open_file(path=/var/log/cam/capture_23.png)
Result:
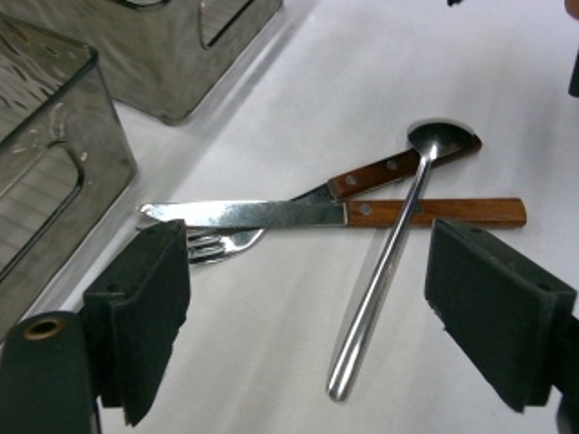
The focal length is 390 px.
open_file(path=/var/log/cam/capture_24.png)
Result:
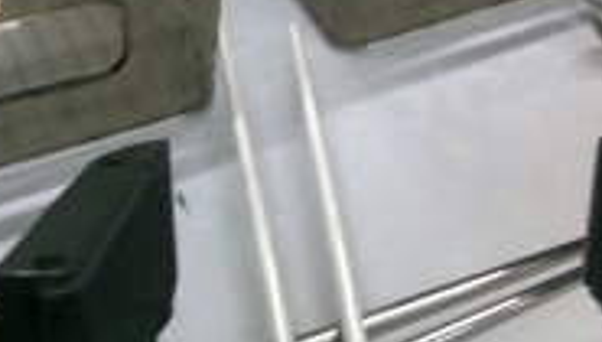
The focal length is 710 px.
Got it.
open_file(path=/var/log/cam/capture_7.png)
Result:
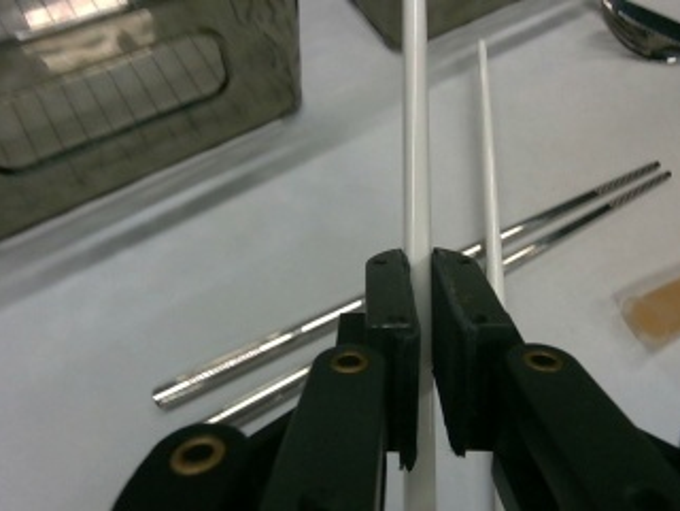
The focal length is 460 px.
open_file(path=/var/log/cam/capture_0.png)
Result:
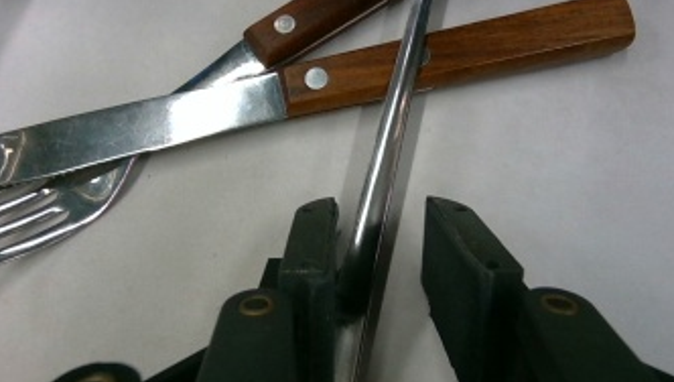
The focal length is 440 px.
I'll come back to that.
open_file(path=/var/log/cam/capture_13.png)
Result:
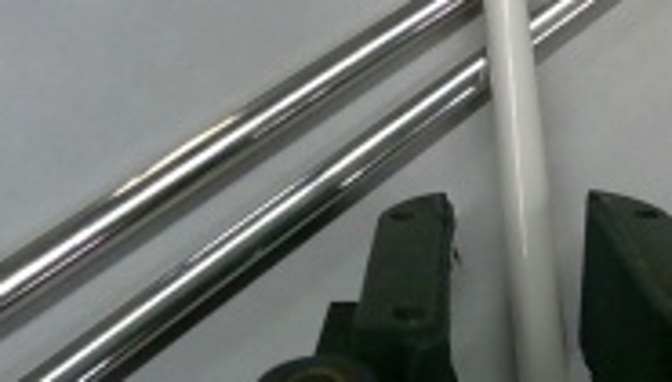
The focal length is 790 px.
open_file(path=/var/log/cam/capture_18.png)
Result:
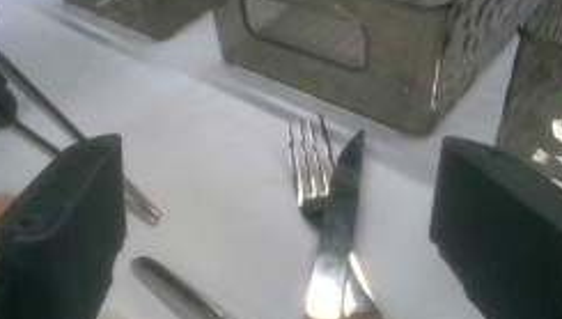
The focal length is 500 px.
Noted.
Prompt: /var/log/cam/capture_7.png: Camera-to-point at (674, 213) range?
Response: around 7.9 in

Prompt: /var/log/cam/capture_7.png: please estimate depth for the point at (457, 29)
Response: around 9.4 in

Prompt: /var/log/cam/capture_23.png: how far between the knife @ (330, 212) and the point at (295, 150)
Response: around 2.0 in

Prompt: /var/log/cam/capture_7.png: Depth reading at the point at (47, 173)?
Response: around 6.6 in

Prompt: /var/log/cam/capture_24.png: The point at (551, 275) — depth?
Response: around 9.1 in

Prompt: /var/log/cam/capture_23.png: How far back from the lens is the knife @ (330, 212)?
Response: around 8.1 in

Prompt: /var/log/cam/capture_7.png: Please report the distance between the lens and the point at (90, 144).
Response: around 6.6 in

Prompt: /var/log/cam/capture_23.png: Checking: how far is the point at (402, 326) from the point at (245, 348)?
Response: around 2.9 in

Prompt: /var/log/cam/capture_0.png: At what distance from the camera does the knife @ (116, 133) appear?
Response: around 4.6 in

